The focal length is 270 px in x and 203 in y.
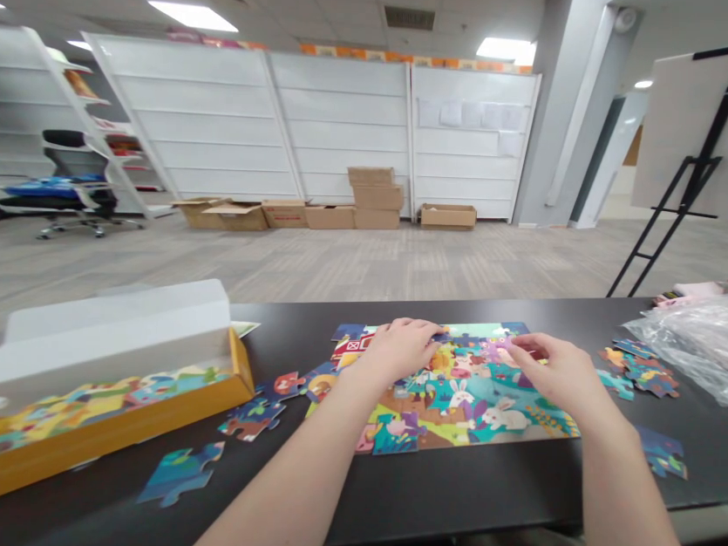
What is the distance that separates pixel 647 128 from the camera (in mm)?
697

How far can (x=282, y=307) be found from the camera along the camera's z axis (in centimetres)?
170.6

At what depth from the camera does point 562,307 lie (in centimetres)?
118.3

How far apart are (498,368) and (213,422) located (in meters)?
0.337

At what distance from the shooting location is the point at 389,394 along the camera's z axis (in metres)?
0.334

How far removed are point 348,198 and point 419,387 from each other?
2.775 m

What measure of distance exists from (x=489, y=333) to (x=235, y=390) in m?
0.341

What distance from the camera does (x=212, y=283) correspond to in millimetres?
568

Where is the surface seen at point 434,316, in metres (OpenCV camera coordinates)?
(0.410, 0.345, 1.568)

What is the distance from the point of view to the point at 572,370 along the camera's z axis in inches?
8.30

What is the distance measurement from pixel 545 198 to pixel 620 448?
3099mm

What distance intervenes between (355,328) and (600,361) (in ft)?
1.286

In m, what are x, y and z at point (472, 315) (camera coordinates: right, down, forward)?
(0.624, 0.335, 1.477)

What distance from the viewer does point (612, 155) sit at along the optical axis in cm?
211.2

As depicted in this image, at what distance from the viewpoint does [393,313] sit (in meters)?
1.564

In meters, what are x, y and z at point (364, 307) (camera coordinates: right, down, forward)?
(0.013, 0.253, 1.572)

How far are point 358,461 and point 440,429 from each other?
0.286 ft

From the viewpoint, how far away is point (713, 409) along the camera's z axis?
21.1cm
